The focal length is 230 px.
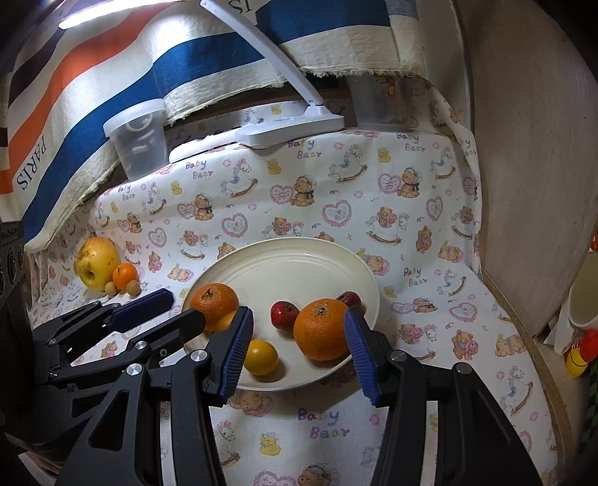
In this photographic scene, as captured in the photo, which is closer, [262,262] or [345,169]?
[345,169]

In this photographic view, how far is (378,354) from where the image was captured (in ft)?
0.26

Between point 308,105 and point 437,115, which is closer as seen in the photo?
point 437,115

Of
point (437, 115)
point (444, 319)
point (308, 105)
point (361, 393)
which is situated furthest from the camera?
point (308, 105)

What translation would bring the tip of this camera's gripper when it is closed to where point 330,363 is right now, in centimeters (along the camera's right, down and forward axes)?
(2.3, 4.9, 3.1)

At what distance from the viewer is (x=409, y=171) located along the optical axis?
0.794 ft

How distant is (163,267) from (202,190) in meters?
0.14

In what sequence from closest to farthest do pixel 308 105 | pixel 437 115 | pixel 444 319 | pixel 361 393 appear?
pixel 361 393 < pixel 444 319 < pixel 437 115 < pixel 308 105

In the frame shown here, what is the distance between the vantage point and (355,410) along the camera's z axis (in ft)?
0.44

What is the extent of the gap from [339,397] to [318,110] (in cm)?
31.5

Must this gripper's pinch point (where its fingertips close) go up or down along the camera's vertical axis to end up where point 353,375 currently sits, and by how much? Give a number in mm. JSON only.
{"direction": "down", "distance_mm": 60}

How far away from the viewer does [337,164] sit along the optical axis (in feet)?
0.82

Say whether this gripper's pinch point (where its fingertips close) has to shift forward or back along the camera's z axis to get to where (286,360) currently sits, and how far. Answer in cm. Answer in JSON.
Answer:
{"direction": "forward", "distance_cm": 4.7}

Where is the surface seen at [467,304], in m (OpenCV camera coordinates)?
(0.188, 0.059, 0.202)

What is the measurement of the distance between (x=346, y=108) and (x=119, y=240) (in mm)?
438

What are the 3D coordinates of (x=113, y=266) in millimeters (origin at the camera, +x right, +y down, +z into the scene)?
(-303, 24, 285)

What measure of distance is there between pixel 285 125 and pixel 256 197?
3.69 inches

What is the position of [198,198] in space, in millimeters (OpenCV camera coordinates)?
(-130, -69, 272)

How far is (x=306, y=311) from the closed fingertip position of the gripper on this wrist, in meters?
0.04

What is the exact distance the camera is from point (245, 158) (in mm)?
249

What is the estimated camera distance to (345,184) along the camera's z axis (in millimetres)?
264

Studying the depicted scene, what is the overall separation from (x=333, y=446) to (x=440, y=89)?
40.8cm

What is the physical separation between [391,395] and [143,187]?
1.138ft

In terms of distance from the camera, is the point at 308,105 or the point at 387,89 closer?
the point at 387,89

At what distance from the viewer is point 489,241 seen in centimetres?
21.6

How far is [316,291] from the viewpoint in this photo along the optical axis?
23.5cm

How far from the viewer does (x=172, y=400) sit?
2.02 inches
